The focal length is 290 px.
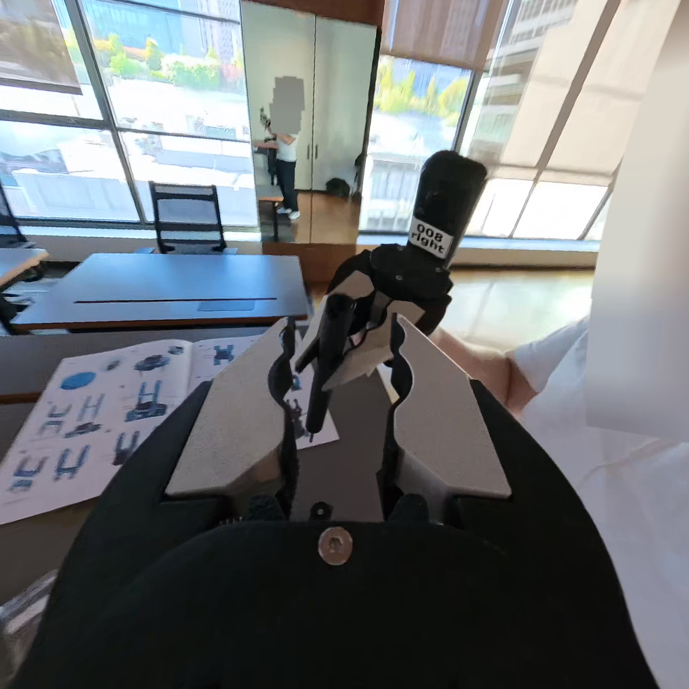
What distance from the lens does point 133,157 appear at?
2717 millimetres

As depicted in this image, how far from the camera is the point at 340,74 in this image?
7.046ft

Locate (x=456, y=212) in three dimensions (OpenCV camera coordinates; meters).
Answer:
(0.082, -0.096, 0.211)

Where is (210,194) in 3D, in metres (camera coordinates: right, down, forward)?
(-0.960, -1.073, 2.071)

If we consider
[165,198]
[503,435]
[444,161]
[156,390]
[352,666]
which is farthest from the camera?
[165,198]

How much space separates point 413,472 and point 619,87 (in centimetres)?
509.8

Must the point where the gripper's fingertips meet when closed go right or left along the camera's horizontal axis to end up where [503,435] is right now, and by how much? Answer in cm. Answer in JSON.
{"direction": "right", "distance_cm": 4.1}

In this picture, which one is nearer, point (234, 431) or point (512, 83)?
point (234, 431)

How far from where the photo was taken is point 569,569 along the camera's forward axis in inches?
1.98

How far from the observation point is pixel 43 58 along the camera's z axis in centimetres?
222.2

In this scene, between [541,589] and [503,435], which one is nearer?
[541,589]

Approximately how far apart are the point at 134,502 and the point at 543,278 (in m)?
4.780

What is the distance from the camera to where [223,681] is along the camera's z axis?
1.48 inches

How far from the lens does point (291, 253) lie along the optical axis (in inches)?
113.65

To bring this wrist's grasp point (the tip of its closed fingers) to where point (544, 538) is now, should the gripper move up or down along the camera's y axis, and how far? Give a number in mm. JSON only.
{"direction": "down", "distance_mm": 51}

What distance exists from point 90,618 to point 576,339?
0.426m

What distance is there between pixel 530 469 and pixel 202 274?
73.13 inches

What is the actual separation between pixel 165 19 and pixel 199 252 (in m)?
1.853

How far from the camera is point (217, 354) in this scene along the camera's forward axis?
1.797 feet

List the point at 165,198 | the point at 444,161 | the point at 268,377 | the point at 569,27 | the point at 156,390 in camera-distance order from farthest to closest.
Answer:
the point at 569,27 > the point at 165,198 > the point at 156,390 > the point at 444,161 > the point at 268,377

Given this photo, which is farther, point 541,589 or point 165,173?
point 165,173

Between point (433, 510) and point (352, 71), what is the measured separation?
2.940 m

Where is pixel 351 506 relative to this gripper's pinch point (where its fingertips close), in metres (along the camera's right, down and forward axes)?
(0.009, 0.213, 0.202)

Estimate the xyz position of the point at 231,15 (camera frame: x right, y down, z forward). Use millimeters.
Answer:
(-901, -2616, 2302)

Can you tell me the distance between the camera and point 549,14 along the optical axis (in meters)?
2.639

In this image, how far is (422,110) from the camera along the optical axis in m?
2.930

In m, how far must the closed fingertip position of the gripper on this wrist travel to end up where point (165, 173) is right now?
3.623
